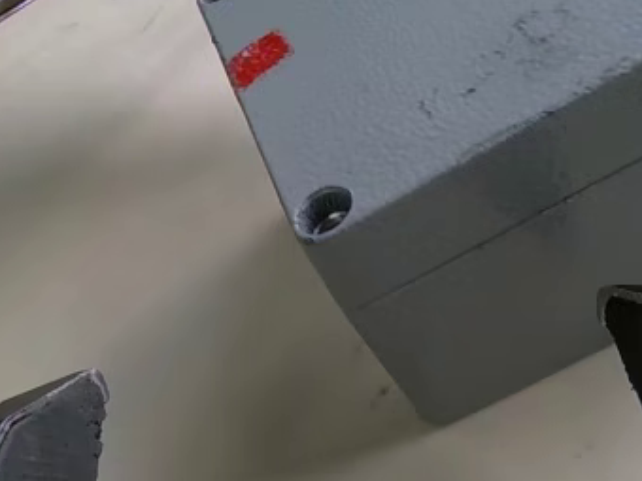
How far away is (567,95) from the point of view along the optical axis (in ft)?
0.325

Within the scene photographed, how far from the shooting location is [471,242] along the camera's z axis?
0.367ft

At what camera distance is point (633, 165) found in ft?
0.360

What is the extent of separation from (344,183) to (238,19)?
0.055 meters

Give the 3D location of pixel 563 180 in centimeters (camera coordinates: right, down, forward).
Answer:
(3.5, -0.8, 10.8)

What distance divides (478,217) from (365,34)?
37 mm

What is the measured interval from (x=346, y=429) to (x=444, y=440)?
21mm

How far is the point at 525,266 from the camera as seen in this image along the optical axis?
0.392ft

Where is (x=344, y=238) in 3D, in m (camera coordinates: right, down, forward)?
(0.003, 0.000, 0.103)

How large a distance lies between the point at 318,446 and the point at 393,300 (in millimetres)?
50

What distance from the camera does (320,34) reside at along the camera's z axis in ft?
0.426

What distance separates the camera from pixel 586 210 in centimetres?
11.4

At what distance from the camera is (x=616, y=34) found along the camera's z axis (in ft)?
0.334

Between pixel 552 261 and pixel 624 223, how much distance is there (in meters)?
0.012

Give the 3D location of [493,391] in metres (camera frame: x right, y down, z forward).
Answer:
(0.033, 0.029, 0.140)

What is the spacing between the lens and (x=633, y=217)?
11.9cm

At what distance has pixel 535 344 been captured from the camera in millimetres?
133

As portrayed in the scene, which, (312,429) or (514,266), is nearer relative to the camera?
(514,266)
